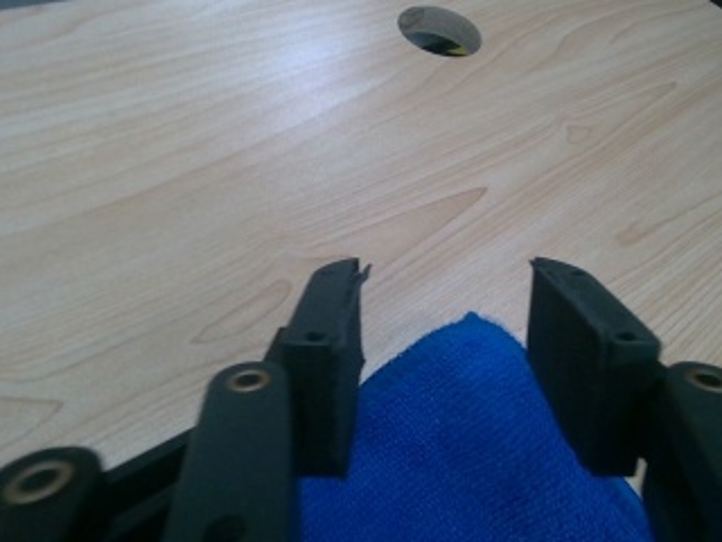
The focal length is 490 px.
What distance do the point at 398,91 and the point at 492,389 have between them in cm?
16.2

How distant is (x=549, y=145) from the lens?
235 mm

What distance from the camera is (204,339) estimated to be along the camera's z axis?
15.7 cm

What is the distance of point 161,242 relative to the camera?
0.571 feet

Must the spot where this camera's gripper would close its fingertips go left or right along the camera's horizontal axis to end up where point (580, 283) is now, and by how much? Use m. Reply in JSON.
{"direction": "right", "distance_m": 0.024}

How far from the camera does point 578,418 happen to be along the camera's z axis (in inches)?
3.12

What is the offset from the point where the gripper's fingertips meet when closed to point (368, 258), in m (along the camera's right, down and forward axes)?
(-0.014, -0.012, 0.070)

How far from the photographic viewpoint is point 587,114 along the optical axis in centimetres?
25.4

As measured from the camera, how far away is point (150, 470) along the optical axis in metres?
0.066

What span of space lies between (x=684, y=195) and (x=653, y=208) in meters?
0.025

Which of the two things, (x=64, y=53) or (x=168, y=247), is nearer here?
(x=168, y=247)

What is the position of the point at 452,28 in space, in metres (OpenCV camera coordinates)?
(0.053, -0.141, 0.281)

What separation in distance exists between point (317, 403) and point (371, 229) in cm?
12.2

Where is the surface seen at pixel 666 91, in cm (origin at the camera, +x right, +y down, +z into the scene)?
(18.4, -10.8, 28.0)

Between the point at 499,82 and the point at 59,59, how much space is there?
0.206 metres

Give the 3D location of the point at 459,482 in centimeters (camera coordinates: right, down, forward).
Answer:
(2.7, 5.7, 13.1)

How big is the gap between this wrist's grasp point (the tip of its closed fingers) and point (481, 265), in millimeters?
82

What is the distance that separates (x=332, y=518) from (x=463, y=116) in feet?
0.610

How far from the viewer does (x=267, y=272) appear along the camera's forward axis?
17.4cm

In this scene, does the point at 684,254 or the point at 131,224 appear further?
the point at 684,254

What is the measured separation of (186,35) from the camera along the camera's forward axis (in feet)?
0.781

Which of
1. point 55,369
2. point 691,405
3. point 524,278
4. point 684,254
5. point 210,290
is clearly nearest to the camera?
point 691,405

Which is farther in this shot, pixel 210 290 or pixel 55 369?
pixel 210 290

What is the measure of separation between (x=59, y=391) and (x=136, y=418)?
23 mm

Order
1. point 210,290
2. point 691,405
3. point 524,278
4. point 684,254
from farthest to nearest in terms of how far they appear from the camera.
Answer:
1. point 684,254
2. point 524,278
3. point 210,290
4. point 691,405

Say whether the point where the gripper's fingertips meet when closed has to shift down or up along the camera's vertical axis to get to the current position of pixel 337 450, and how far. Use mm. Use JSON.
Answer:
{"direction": "down", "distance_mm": 20}

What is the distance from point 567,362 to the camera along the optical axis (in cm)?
8.4
